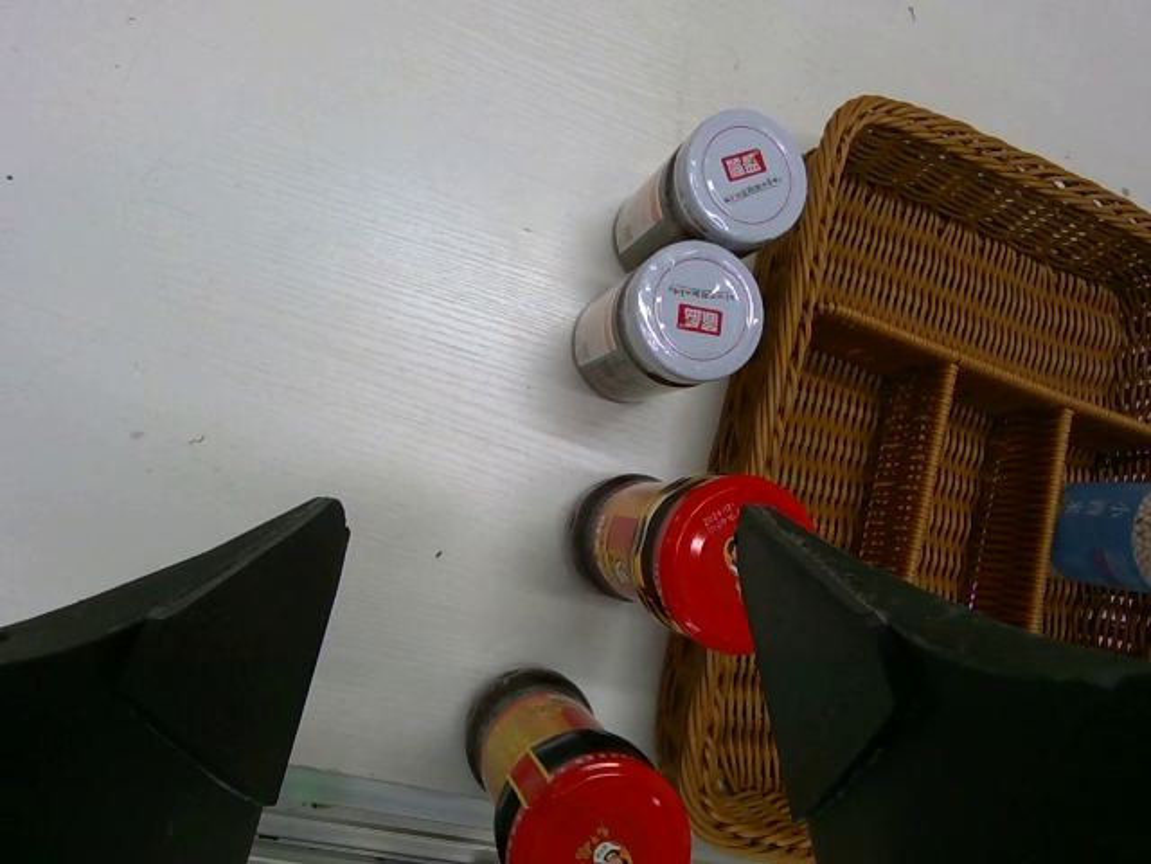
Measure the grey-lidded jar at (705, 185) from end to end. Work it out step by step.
True size ≈ 8.3 cm
Opposite edges: (632, 196), (804, 172)
Apparent size = √((804 - 632)² + (196 - 172)²) = 174 px
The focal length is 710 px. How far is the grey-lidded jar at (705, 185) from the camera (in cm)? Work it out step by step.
Distance = focal length · true size / apparent size = 710 · 8.3 / 174 = 33.9 cm
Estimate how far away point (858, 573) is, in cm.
10.1
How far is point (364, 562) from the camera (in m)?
0.351
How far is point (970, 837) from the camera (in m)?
0.067
